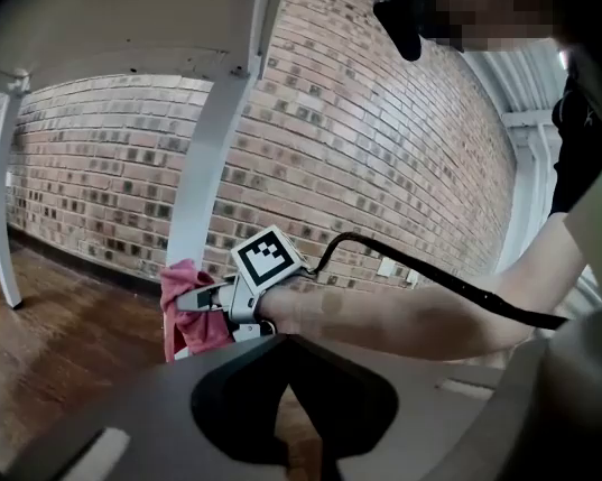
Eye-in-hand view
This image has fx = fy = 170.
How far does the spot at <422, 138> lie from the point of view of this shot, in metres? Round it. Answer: 0.74
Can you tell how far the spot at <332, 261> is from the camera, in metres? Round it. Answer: 0.74
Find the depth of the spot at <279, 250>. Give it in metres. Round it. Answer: 0.19
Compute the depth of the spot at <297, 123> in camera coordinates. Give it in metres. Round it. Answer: 0.57
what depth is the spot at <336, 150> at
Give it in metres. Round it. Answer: 0.64
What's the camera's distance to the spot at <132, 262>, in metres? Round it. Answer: 0.49
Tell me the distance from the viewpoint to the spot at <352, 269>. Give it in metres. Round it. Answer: 0.79
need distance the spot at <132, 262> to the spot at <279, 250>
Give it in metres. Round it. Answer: 0.72
